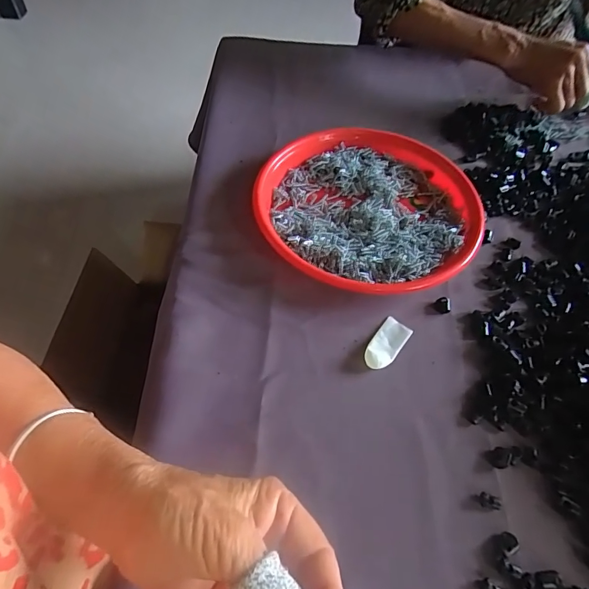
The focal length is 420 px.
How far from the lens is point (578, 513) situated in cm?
30.5

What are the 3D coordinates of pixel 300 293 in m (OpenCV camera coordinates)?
(0.006, -0.001, 0.404)

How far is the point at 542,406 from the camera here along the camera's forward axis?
33.8 cm

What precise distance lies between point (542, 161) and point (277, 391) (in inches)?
17.21

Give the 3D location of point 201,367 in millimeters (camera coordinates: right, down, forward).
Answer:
(-79, 62, 357)

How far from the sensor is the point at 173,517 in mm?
197

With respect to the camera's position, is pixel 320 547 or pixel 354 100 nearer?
pixel 320 547

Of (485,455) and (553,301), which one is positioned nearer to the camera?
(485,455)

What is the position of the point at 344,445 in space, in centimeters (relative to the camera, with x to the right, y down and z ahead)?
(4.0, 11.9, 33.2)

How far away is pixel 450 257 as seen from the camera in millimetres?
411

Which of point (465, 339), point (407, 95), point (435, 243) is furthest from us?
point (407, 95)

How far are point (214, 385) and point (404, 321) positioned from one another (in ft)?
0.601

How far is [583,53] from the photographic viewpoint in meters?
0.496

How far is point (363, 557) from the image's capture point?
290mm

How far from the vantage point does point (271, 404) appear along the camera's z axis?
1.136 ft

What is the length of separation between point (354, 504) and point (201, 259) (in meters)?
0.260

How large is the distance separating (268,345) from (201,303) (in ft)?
0.253

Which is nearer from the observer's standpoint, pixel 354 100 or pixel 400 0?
pixel 400 0

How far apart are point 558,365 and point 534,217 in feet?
0.629

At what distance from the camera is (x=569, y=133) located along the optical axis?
554mm

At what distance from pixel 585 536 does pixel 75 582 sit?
34.5 centimetres

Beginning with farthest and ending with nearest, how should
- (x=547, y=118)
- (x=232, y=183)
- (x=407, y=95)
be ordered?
(x=407, y=95)
(x=547, y=118)
(x=232, y=183)

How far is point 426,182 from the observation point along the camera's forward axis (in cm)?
49.5
